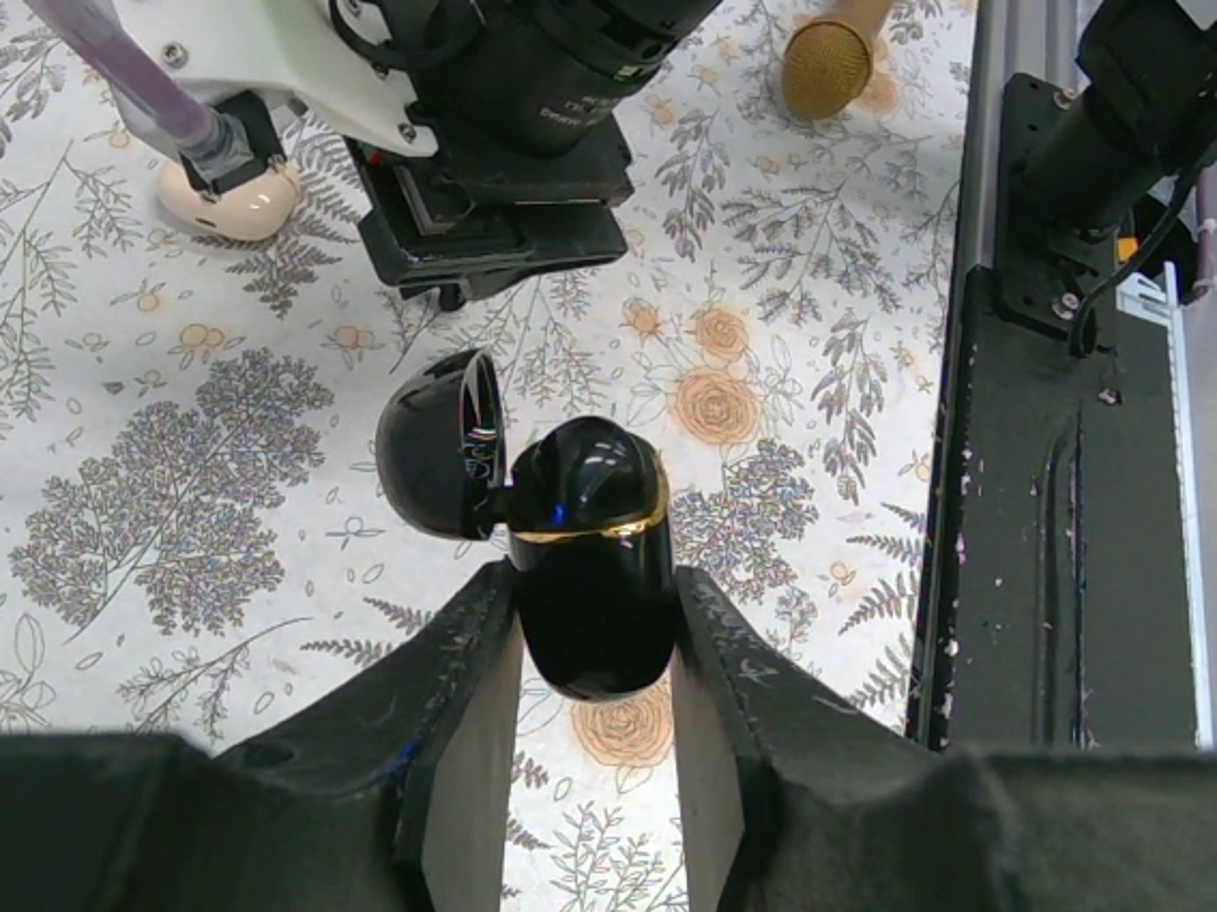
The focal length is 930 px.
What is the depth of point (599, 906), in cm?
31.7
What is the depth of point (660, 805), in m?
0.337
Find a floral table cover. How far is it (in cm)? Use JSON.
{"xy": [50, 531], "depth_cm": 32.7}
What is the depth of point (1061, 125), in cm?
50.2
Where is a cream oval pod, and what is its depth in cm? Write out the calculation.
Pixel: (245, 215)
Edges: (161, 199), (296, 205)
Apparent span = √((296 − 161)² + (205 − 199)²) = 135 px
Physical span ≈ 5.4 cm
Distance from the camera = focal length × physical span / apparent span = 930 × 5.4 / 135 = 37.2 cm
